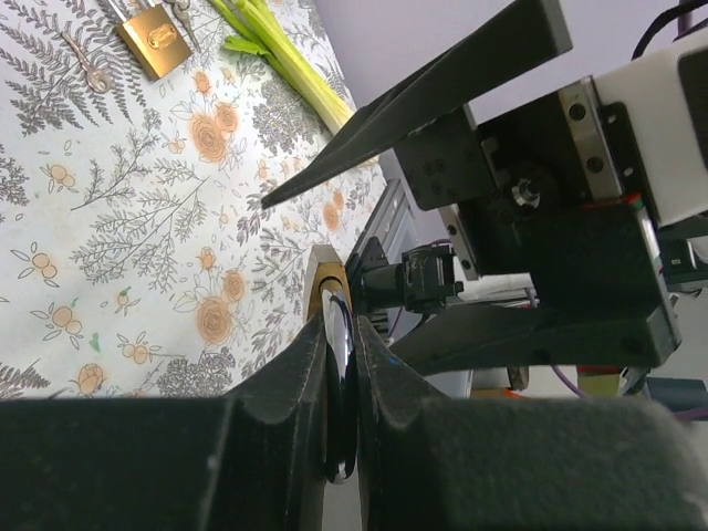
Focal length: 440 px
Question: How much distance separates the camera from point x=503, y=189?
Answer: About 0.191 m

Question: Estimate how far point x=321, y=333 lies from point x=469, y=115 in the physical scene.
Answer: About 0.116 m

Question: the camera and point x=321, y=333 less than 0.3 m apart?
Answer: Yes

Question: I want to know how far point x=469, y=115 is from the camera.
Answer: About 0.179 m

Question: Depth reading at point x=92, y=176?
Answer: About 0.303 m

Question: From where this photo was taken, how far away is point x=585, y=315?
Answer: About 0.167 m

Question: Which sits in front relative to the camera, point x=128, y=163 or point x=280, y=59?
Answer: Point x=128, y=163

